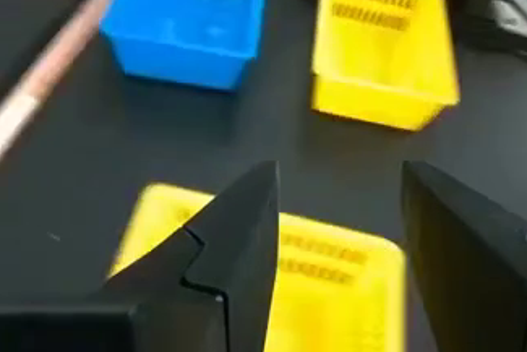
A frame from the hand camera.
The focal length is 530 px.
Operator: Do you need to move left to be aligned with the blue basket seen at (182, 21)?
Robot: Yes
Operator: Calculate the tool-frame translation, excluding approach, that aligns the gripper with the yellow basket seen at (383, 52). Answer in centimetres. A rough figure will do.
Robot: Go 7cm right and 8cm down.
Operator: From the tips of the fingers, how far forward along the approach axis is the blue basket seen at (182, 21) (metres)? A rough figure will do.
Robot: Looks like 0.38m.
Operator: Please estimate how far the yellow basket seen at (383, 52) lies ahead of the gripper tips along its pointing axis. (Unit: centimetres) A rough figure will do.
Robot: That'd be 41cm.
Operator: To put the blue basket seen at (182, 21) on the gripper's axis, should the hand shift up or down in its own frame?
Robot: Shift down.
